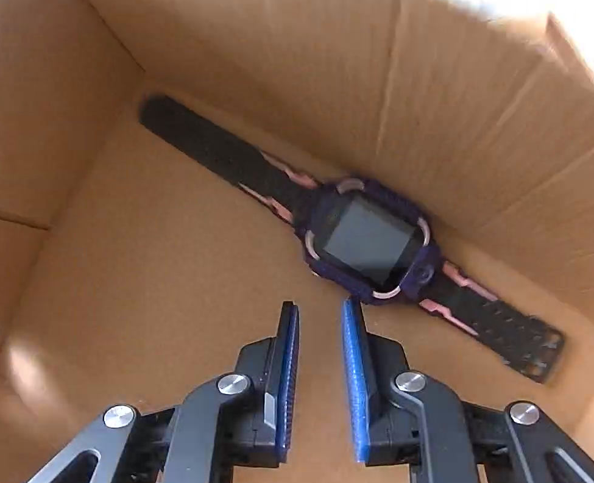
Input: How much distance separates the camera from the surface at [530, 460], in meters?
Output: about 0.051 m
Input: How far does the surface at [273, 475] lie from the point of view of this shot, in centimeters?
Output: about 14.8 cm
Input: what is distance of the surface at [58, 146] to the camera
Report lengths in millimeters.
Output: about 157 mm
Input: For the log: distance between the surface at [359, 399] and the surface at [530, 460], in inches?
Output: about 1.6 in
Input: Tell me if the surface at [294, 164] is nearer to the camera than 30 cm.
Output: yes
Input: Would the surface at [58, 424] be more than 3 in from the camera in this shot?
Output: yes
